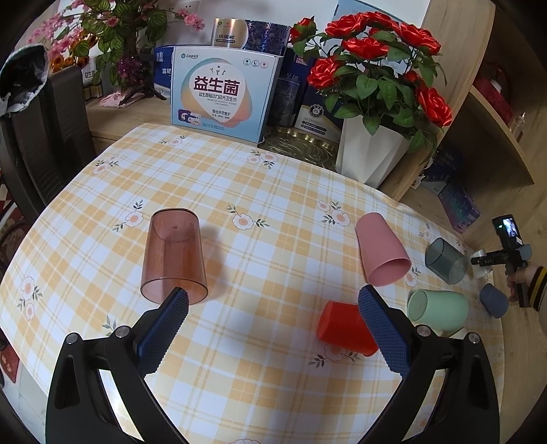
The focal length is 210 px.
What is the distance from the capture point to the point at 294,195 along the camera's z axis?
1.231 ft

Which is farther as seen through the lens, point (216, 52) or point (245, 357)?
point (216, 52)

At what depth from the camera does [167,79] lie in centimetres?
57.5

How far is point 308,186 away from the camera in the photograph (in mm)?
401

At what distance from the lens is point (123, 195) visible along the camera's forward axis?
285mm

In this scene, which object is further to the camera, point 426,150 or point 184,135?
point 184,135

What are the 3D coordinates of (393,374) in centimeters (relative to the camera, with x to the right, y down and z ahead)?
(16.8, 20.4, 20.1)

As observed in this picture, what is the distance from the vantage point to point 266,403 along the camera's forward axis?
6.40 inches

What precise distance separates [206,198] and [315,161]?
0.32m

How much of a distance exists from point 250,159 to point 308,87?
336 mm

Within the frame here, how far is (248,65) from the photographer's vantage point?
0.36 meters

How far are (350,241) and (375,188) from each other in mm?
208

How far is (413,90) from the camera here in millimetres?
232

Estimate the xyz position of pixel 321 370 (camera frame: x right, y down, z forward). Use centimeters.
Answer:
(5.7, 16.6, 19.8)

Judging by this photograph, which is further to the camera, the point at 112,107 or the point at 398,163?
the point at 112,107

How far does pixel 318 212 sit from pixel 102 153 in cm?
48.6

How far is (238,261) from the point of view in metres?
0.27
